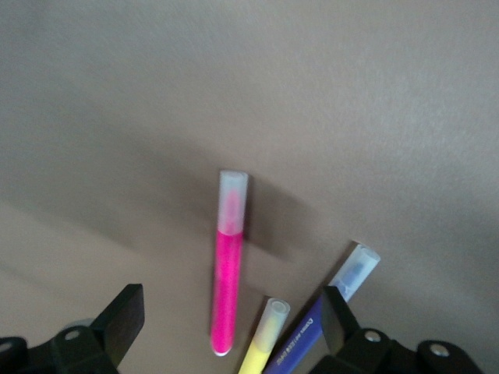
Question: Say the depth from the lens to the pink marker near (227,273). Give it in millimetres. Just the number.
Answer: 192

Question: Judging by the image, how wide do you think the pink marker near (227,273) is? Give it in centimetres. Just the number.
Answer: 1.6

